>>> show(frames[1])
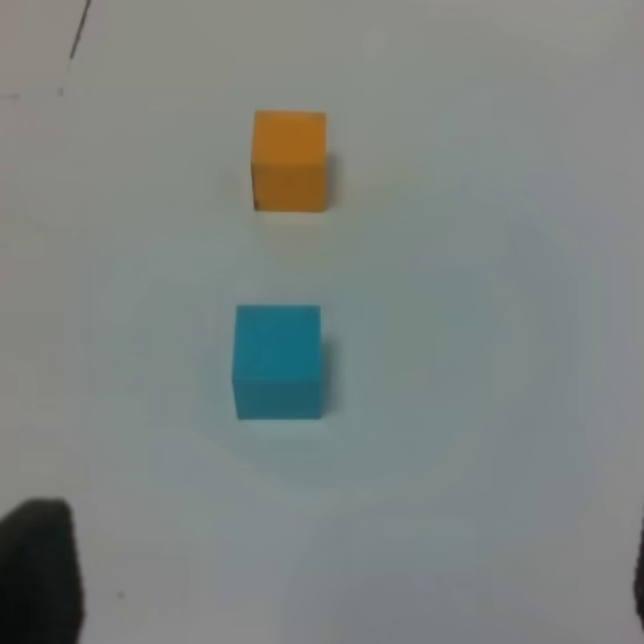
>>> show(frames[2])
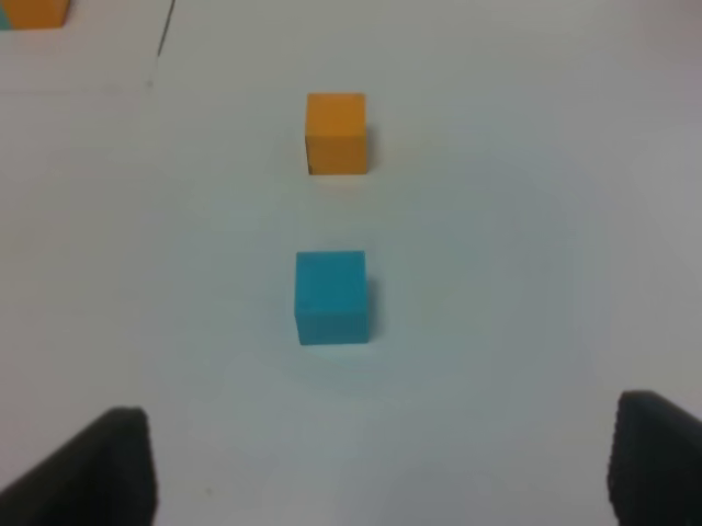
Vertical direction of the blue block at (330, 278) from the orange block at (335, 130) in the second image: down
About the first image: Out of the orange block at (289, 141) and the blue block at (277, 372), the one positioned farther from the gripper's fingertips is the orange block.
